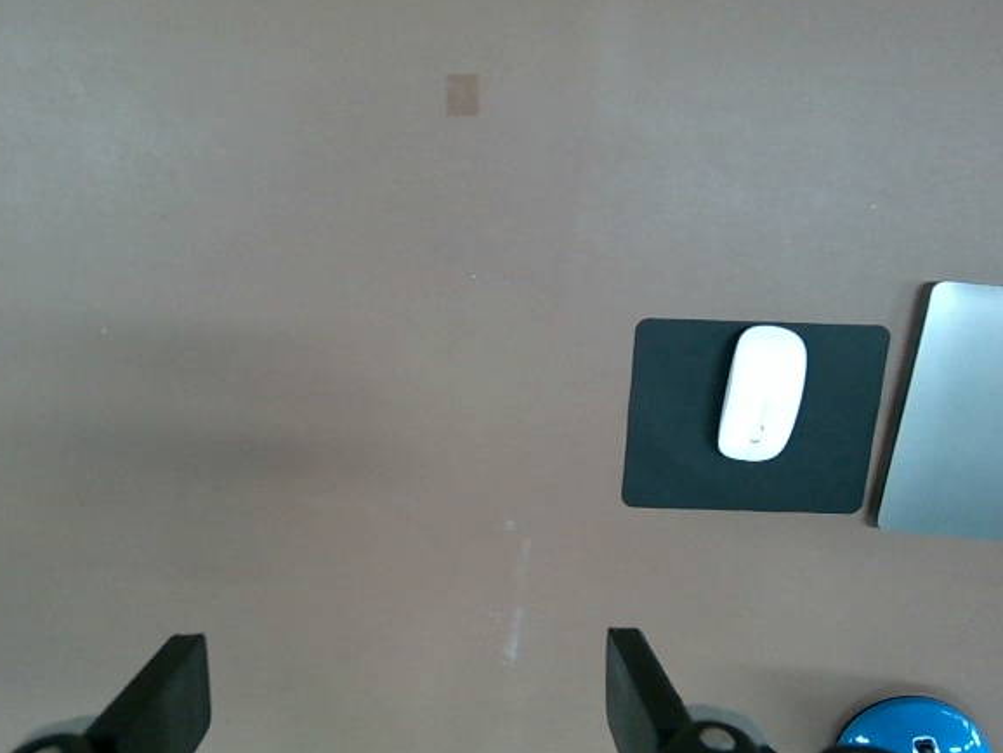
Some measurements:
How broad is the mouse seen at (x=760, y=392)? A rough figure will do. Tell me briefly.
Maybe 6 cm.
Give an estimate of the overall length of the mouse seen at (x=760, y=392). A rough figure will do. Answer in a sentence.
It's about 11 cm long.
